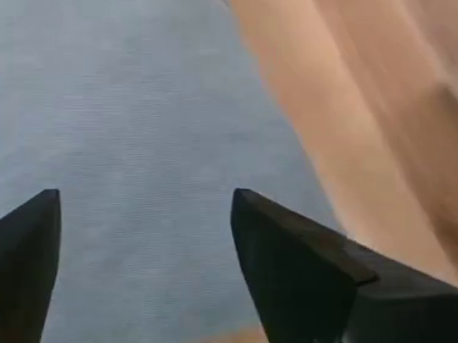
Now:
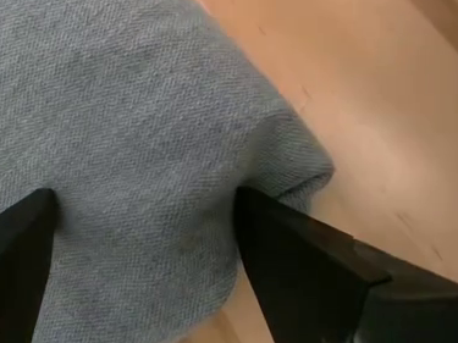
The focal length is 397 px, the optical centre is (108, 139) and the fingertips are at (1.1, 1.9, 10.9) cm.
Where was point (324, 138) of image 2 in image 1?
[333, 209]
